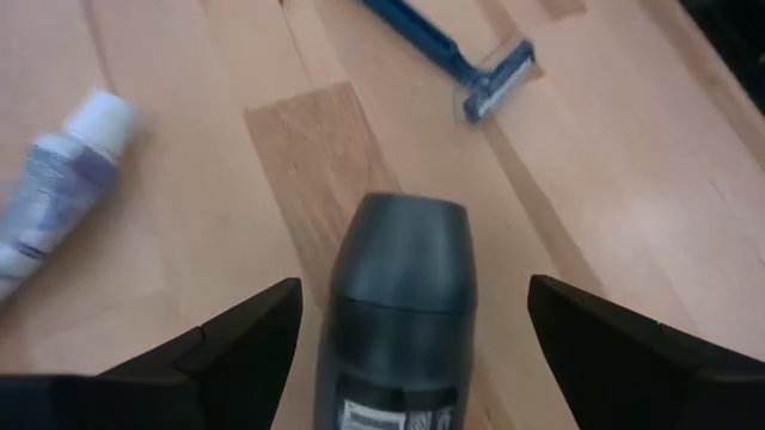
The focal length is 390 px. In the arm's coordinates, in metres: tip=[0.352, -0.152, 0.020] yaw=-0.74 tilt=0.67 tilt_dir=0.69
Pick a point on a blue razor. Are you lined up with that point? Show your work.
Blue razor: at (460, 60)
Where the gripper would land if lowered straight down: (421, 286)
Error right in the image ≈ 0.027 m
Error up in the image ≈ 0.106 m
Image right, in the arm's axes = (cos(yaw), sin(yaw)) = (cos(-0.74), sin(-0.74)) = (0.738, -0.674)
Image up, in the arm's axes = (-sin(yaw), cos(yaw)) = (0.674, 0.738)
Move = error right × image right + error up × image up = 0.027 × (0.738, -0.674) + 0.106 × (0.674, 0.738) = (0.091, 0.060) m
New position = tip + move = (0.352, -0.152) + (0.091, 0.060) = (0.443, -0.092) m
Length of the move = √(0.091² + 0.060²) = 0.109 m
Lined up (within 0.02 m)? 0.109 ≥ 0.02, so no
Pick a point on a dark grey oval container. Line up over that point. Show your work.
Dark grey oval container: at (397, 303)
Where the gripper would land if lowered straight down: (421, 286)
Error right in the image ≈ -0.008 m
Error up in the image ≈ -0.006 m
Image right, in the arm's axes = (cos(yaw), sin(yaw)) = (cos(-0.74), sin(-0.74)) = (0.738, -0.674)
Image up, in the arm's axes = (-sin(yaw), cos(yaw)) = (0.674, 0.738)
Move = error right × image right + error up × image up = -0.008 × (0.738, -0.674) + (-0.006) × (0.674, 0.738) = (-0.010, 0.001) m
New position = tip + move = (0.352, -0.152) + (-0.010, 0.001) = (0.342, -0.151) m
Length of the move = √((-0.010)² + 0.001²) = 0.010 m
Lined up already (within 0.02 m)? 0.010 < 0.02, so yes
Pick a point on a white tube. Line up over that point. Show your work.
White tube: at (54, 179)
Where the gripper would land if lowered straight down: (421, 286)
Error right in the image ≈ -0.110 m
Error up in the image ≈ 0.032 m
Image right, in the arm's axes = (cos(yaw), sin(yaw)) = (cos(-0.74), sin(-0.74)) = (0.738, -0.674)
Image up, in the arm's axes = (-sin(yaw), cos(yaw)) = (0.674, 0.738)
Move = error right × image right + error up × image up = -0.110 × (0.738, -0.674) + 0.032 × (0.674, 0.738) = (-0.060, 0.098) m
New position = tip + move = (0.352, -0.152) + (-0.060, 0.098) = (0.292, -0.054) m
Length of the move = √((-0.060)² + 0.098²) = 0.115 m
Lined up already (within 0.02 m)? 0.115 ≥ 0.02, so no
